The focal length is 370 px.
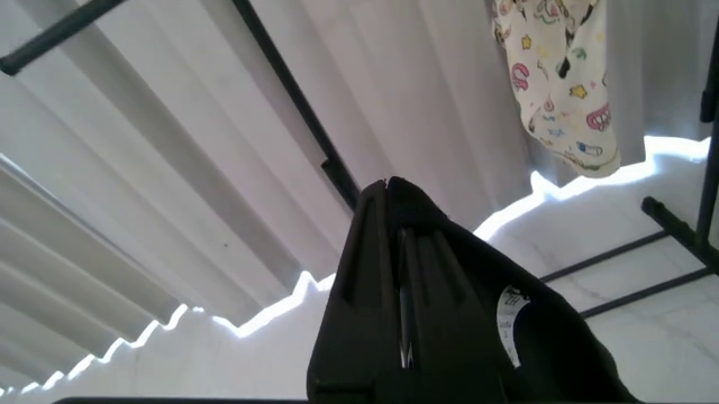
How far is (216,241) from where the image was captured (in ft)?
3.86

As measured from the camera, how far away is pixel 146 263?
1.20 meters

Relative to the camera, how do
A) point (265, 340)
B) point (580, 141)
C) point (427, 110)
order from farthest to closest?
1. point (265, 340)
2. point (427, 110)
3. point (580, 141)

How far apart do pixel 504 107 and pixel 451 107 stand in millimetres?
156

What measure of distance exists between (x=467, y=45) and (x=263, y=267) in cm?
93.8

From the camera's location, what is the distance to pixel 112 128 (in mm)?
934

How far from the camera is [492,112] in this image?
3.315ft

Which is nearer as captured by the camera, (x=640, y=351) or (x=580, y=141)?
(x=580, y=141)

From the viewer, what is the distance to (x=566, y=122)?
1.702 ft

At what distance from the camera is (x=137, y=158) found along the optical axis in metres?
0.99

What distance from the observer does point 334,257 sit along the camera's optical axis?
4.259 feet

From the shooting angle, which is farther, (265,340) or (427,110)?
(265,340)

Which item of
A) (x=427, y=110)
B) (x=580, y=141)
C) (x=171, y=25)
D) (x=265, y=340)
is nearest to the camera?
(x=580, y=141)

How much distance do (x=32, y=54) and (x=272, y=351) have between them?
108.6 cm

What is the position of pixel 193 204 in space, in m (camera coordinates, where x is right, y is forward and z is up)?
(-0.491, 1.095, -0.004)

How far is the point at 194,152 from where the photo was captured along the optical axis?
1.01 metres

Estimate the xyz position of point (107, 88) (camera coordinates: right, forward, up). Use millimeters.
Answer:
(-616, 892, 285)

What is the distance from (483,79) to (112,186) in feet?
3.50

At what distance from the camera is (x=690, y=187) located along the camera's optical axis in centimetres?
104.2

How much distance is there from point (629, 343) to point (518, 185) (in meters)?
0.51

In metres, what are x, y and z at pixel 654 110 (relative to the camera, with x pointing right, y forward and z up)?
(0.844, 1.027, 0.264)

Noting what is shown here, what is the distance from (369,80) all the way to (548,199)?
73.4cm

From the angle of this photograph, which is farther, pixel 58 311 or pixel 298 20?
pixel 58 311
